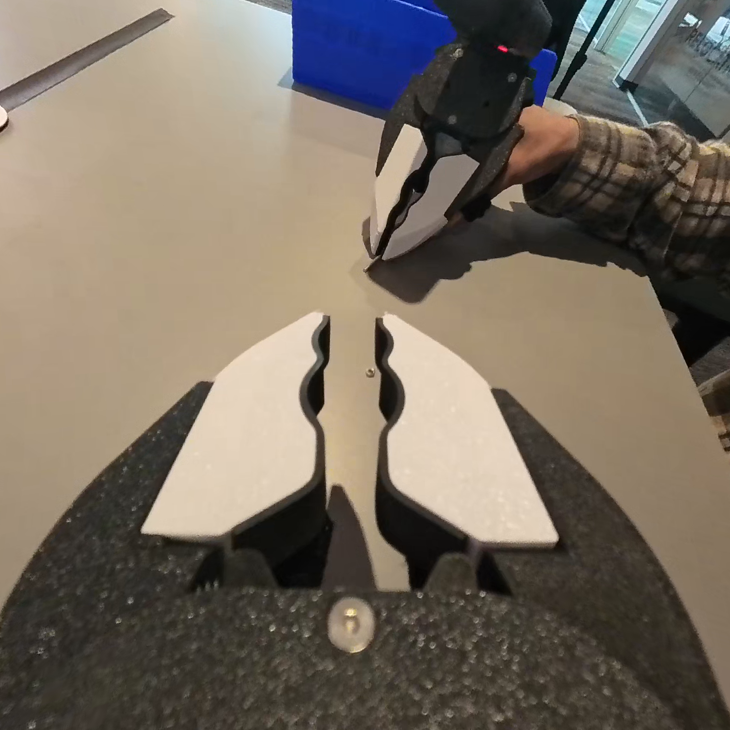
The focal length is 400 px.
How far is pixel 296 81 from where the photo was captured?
0.46 meters

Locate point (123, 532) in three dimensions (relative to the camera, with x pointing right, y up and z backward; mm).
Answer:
(-38, -26, -63)

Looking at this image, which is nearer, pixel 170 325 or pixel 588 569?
pixel 588 569

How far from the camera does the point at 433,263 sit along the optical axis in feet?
1.06

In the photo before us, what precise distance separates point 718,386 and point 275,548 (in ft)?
1.42

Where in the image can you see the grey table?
(137, 207)

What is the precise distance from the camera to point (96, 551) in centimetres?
6.0

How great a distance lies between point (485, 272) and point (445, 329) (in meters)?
0.08

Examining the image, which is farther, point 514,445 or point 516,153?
point 516,153

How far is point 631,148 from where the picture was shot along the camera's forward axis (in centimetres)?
32.1

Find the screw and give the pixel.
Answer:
[371, 263]

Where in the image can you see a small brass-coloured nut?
(369, 371)

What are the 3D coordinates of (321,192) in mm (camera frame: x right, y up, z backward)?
(-39, 154, -346)

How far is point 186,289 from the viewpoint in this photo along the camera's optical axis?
253 millimetres

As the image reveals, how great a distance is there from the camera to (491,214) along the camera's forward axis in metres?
0.39

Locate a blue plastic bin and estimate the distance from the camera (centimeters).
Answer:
(358, 27), 39.9 centimeters

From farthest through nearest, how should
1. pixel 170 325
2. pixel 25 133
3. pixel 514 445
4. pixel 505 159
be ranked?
1. pixel 25 133
2. pixel 505 159
3. pixel 170 325
4. pixel 514 445

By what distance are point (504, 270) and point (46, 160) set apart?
0.37 meters

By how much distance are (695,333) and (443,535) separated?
0.58 m

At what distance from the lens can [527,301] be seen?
323mm

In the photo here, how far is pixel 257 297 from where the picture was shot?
0.861 ft
